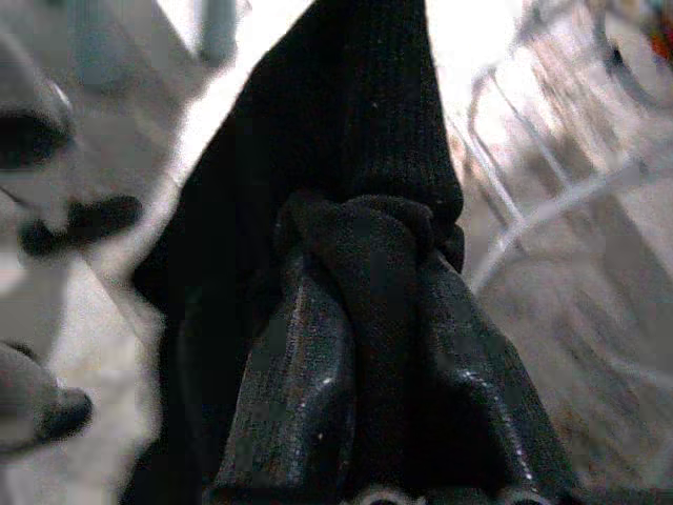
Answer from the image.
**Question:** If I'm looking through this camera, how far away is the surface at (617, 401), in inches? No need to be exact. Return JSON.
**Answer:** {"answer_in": 38}

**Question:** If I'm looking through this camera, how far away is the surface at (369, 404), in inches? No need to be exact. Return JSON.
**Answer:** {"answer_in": 2}

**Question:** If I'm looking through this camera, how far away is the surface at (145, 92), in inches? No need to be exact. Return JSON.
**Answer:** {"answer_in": 33}

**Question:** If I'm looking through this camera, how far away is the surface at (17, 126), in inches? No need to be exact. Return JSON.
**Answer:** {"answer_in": 15}

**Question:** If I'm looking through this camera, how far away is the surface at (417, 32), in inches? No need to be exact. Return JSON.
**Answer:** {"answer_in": 3}

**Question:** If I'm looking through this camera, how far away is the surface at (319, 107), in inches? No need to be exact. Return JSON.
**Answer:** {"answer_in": 4}

